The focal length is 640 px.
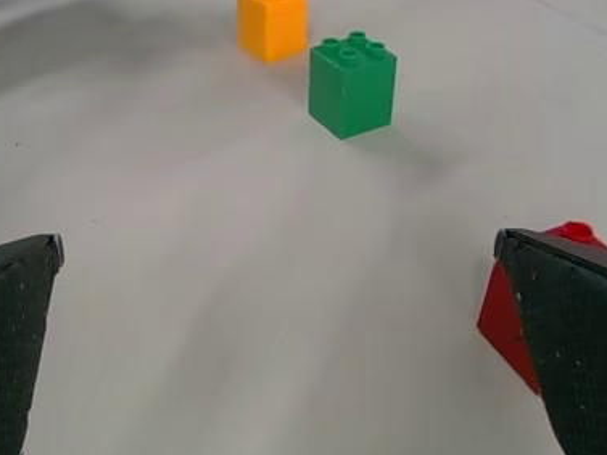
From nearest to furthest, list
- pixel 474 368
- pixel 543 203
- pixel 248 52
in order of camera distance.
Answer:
1. pixel 474 368
2. pixel 543 203
3. pixel 248 52

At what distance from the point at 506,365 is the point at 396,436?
4.7 cm

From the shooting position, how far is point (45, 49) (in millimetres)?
391

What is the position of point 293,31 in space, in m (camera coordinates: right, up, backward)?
(-0.006, 0.120, -0.381)

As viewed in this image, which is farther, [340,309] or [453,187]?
[453,187]

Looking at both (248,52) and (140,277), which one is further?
(248,52)

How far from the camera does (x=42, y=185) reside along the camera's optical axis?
0.283 m

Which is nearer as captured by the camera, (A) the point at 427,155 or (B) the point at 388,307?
(B) the point at 388,307

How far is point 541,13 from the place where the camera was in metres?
0.448

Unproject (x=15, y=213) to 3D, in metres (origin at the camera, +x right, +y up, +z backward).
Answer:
(-0.126, 0.006, -0.267)

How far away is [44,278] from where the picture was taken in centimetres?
9.2

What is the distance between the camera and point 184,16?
433 mm

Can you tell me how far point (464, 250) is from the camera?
9.96 inches

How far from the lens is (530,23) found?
1.426ft

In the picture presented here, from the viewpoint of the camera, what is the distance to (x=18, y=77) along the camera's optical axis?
361 mm

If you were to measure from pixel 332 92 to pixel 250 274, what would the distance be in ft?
0.368

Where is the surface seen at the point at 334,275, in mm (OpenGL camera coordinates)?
(11, -18, -240)

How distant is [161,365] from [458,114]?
0.686 feet

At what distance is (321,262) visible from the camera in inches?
9.67

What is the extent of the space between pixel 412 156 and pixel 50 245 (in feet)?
0.762

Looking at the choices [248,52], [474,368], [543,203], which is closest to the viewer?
[474,368]

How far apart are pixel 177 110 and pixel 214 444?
7.91 inches

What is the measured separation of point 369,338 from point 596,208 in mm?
124
